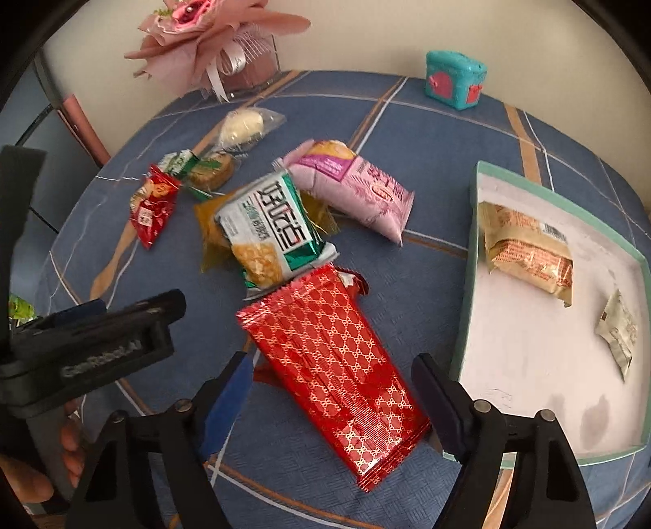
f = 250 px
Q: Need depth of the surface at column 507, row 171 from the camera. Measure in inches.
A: About 6.6 inches.
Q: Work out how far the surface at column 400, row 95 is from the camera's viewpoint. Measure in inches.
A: The camera is 11.3 inches from the surface at column 400, row 95.
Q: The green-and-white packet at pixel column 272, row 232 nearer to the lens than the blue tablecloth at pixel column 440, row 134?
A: yep
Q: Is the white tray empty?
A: No, there are packets in it.
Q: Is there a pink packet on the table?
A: Yes, a pink packet is lying on the table.
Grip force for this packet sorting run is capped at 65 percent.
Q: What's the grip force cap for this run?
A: 65 percent
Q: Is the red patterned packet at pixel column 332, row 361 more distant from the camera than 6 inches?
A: nope
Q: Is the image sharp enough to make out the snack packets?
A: Yes, the packets are in clear focus.
